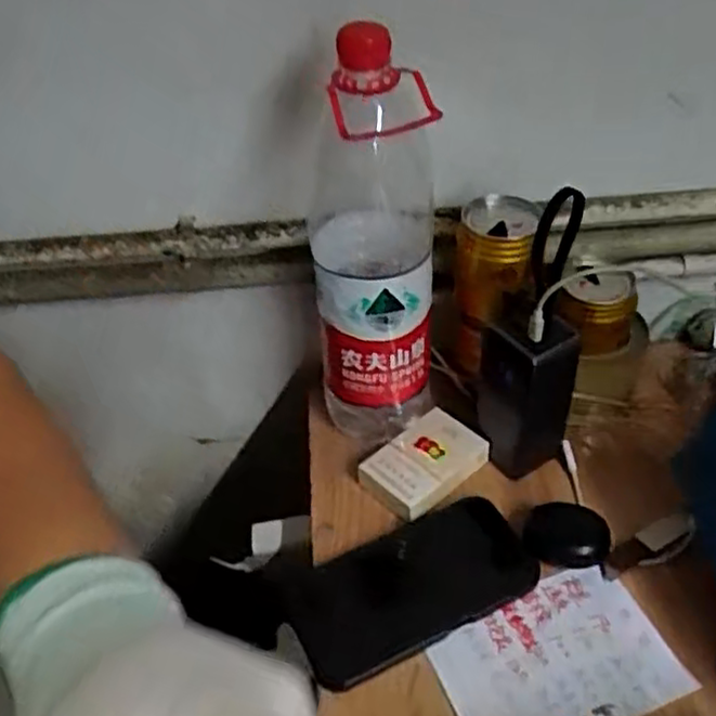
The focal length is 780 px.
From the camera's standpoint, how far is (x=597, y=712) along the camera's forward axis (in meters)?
0.47

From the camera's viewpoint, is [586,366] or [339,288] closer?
[339,288]

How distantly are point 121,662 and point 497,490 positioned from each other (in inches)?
15.78

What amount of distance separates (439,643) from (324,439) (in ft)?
0.65

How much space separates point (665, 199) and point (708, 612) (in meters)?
0.32

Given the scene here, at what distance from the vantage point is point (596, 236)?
64.1 cm

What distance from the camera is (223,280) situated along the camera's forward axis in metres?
0.63

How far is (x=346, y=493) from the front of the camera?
60.9cm

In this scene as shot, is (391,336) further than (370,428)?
No

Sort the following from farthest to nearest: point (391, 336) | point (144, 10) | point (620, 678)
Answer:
point (144, 10)
point (391, 336)
point (620, 678)

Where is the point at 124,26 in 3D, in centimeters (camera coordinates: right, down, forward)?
(-19.6, -27.8, 65.3)

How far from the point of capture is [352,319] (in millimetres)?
558

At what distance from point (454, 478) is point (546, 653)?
13.9 centimetres

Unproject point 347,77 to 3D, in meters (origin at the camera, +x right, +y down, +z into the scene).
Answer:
(-0.006, -0.167, 0.462)

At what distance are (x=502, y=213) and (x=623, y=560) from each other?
0.27m

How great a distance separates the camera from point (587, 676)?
1.613ft

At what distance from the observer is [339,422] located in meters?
0.64

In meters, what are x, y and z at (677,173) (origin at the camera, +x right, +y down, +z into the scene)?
(0.306, -0.176, 0.735)

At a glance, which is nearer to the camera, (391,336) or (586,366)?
(391,336)

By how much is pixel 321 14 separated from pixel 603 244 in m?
0.31

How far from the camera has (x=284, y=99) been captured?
0.57 metres

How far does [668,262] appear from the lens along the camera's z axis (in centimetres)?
66.6

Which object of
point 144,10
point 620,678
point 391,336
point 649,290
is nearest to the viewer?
point 620,678
